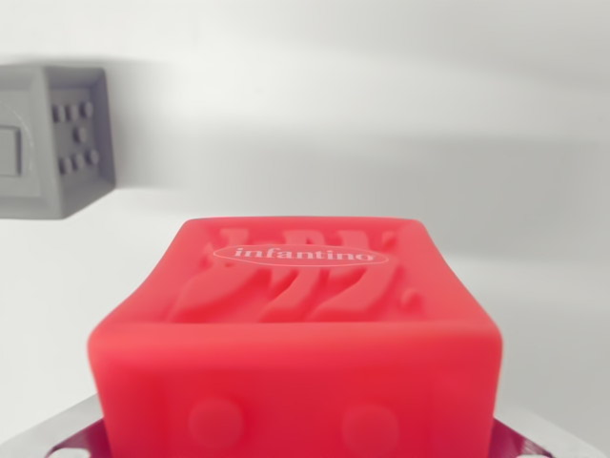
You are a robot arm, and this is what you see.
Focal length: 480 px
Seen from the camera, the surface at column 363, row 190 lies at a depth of 9 inches.
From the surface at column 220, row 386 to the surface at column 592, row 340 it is 10 inches.
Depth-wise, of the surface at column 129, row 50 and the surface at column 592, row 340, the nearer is the surface at column 129, row 50.
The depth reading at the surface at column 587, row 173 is 9 inches.
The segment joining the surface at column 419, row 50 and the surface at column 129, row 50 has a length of 5 inches.
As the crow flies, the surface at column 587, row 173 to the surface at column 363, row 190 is 4 inches.
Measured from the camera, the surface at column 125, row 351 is 3 inches away.
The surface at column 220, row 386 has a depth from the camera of 3 inches.
